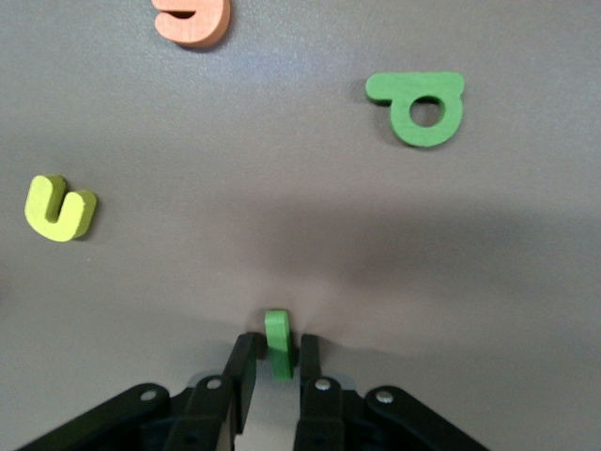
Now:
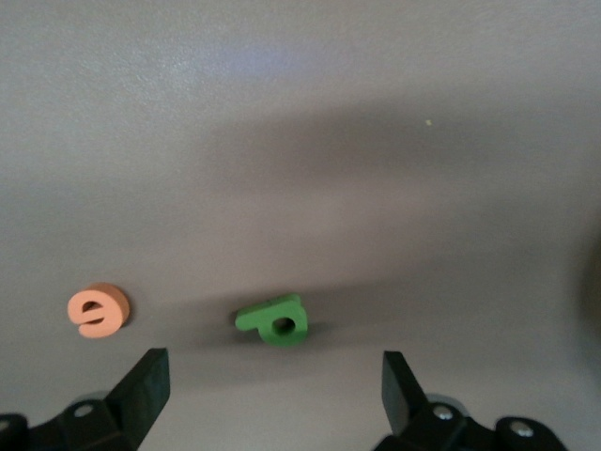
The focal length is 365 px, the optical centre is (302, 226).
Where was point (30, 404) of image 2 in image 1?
[44, 129]
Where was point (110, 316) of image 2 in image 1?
[205, 8]
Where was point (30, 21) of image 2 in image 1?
out of view
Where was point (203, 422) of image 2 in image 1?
[248, 237]
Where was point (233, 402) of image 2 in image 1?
[300, 220]
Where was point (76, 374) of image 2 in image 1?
[118, 104]
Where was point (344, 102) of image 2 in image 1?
out of view
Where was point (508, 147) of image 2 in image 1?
out of view
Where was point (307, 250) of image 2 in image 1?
[499, 15]
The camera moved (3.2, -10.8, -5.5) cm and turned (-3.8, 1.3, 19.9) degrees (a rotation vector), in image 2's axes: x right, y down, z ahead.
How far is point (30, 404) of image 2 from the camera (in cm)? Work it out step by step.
Match in image 1: (44, 129)
Lens distortion: small
With the camera's turn undone = (44, 129) rotated by (3.8, -1.3, -19.9) degrees = (6, 200)
Disparity in y = 200 - 404 = -204 px
Pixels from centre = 200 - 226 = -26 px
Depth = (focal length * move down - pixels from centre * move ahead) / disparity = (365 * (-10.8) - (-26) * (-5.5)) / (-204) = (-3942 - 143) / (-204) = -4085 / (-204) = 20.0 cm
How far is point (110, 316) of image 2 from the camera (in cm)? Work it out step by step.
Match in image 1: (205, 8)
Lens distortion: small
With the camera's turn undone = (205, 8) rotated by (3.8, -1.3, -19.9) degrees = (116, 23)
Disparity in y = 23 - 316 = -293 px
Pixels from centre = 23 - 226 = -203 px
Depth = (focal length * move down - pixels from centre * move ahead) / disparity = (365 * (-10.8) - (-203) * (-5.5)) / (-293) = (-3942 - 1116.5) / (-293) = -5058.5 / (-293) = 17.3 cm
